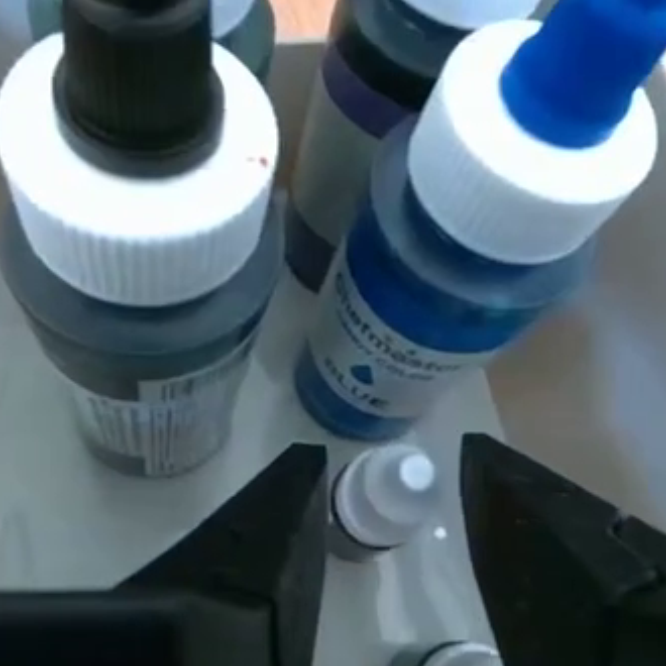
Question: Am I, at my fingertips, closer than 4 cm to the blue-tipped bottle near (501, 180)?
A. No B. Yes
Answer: A

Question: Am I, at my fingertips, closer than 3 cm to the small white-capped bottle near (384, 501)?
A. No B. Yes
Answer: B

